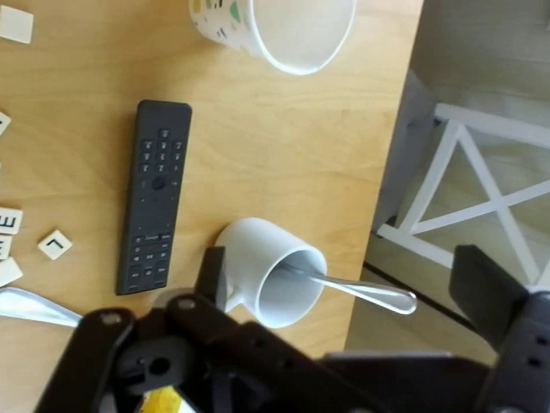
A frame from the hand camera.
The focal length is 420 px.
Operator: Depth estimate for the remote at pixel [155, 197], please.
Robot: I'd estimate 35.5 cm.
Operator: What's the camera depth reading for the mug at pixel [250, 249]?
Robot: 39.4 cm or so.
Operator: the depth at the table at pixel [259, 149]?
Robot: The camera is 43.1 cm from the table at pixel [259, 149].
Operator: Estimate depth: the point at [177, 390].
Robot: Close to 11.6 cm.
Operator: checking depth order, the point at [208, 326] or the point at [109, 219] nearer the camera?
Robot: Going with the point at [208, 326].
Operator: Could you estimate how far the point at [459, 60] is from the camera?
Robot: Its depth is about 115.8 cm.
Operator: The point at [539, 143] nearer to the lens than the point at [301, 254]?
Robot: No
